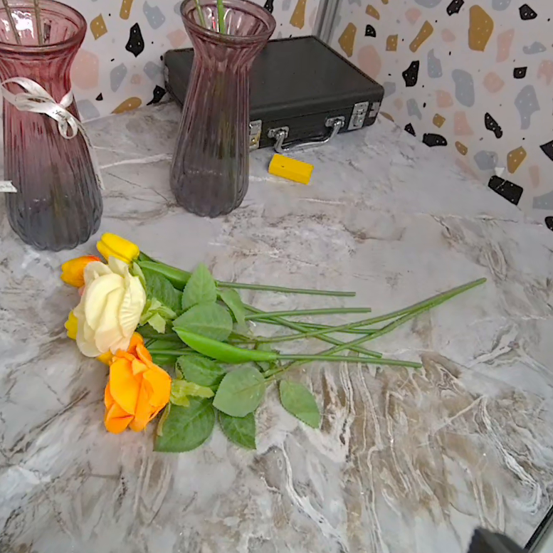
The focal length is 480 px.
Can you see whether the black case @ [314, 99] or the orange bloom @ [139, 383] is farther from the camera?
The black case.

I'd like to know the width of the orange bloom @ [139, 383]. (in inches)
Around 2.0 inches.

what is distance of the small yellow block @ [285, 167] to the camera
(in inches)
Around 26.5 inches.

